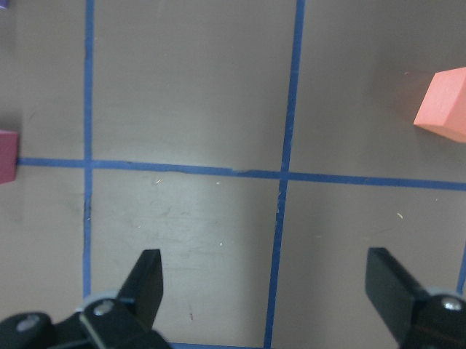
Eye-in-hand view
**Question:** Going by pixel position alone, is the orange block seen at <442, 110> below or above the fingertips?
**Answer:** above

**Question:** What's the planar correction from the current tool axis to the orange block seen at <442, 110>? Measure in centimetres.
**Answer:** 20 cm right / 6 cm up

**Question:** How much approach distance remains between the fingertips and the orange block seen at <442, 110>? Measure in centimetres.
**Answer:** 22 cm

